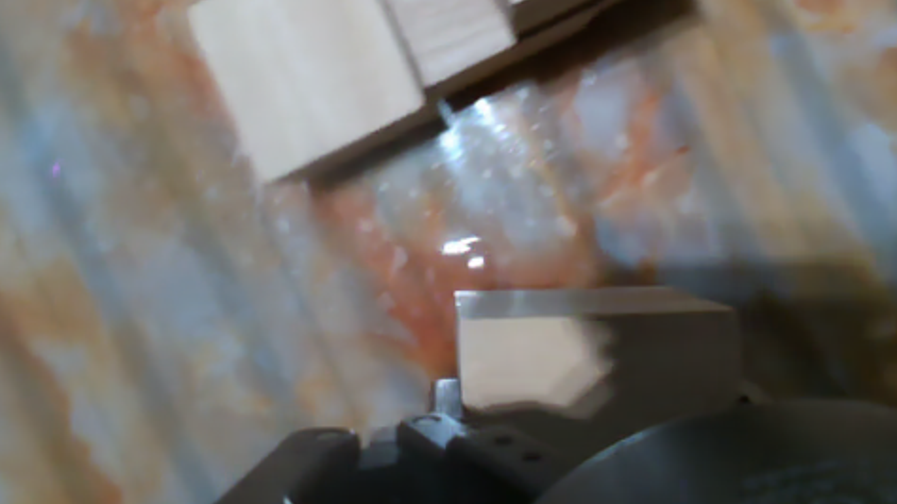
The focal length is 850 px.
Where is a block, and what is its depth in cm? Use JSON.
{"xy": [299, 42], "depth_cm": 26.8}
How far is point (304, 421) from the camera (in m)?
0.33
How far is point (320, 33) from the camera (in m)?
0.27
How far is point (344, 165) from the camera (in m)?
0.33
